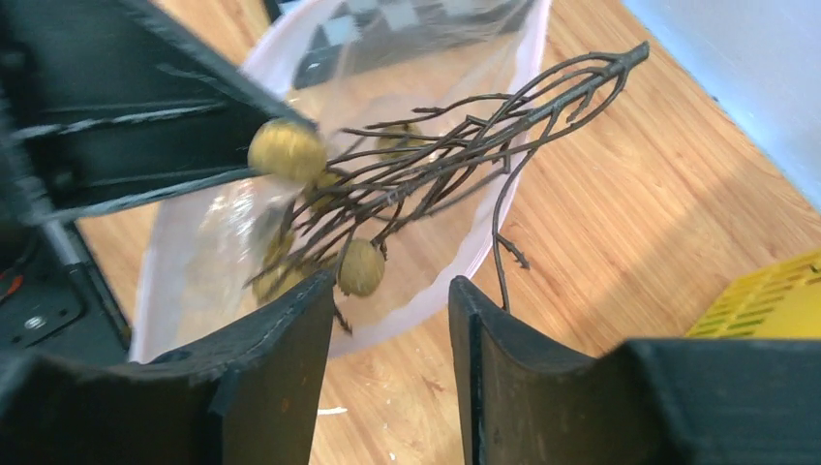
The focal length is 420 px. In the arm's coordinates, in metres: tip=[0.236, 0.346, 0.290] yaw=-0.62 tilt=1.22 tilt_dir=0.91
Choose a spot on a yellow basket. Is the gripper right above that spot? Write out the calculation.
Yellow basket: pixel (768, 305)
Going straight down, the gripper lands at: (374, 341)
Error right in the picture: about 0.329 m
Error up in the picture: about 0.021 m
Picture right, in the arm's axes = (cos(yaw), sin(yaw)) = (cos(-0.62), sin(-0.62)) = (0.814, -0.581)
Picture up, in the arm's axes = (-sin(yaw), cos(yaw)) = (0.581, 0.814)
Move = error right * picture right + error up * picture up = 0.329 * (0.814, -0.581) + 0.021 * (0.581, 0.814) = (0.280, -0.174) m
New position = tip + move = (0.236, 0.346) + (0.280, -0.174) = (0.516, 0.172) m
Distance to move = sqrt(0.280^2 + (-0.174)^2) = 0.330 m
Lined up (within 0.02 m)? 0.330 >= 0.02, so no
